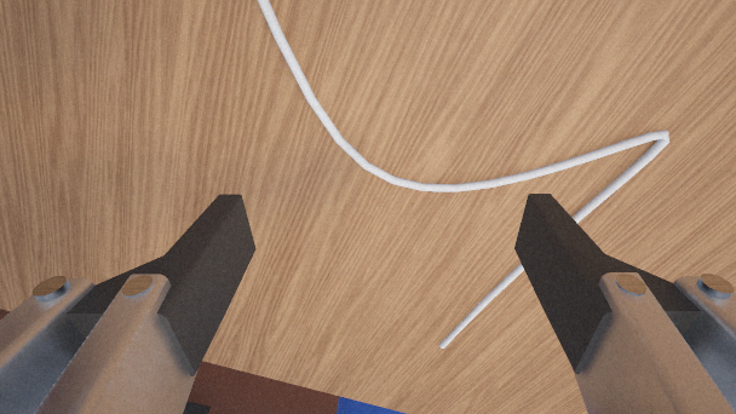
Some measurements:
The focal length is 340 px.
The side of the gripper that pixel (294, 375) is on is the left.
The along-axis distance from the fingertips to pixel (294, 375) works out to 0.084 metres.
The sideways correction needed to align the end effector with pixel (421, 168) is 0.019 metres right.
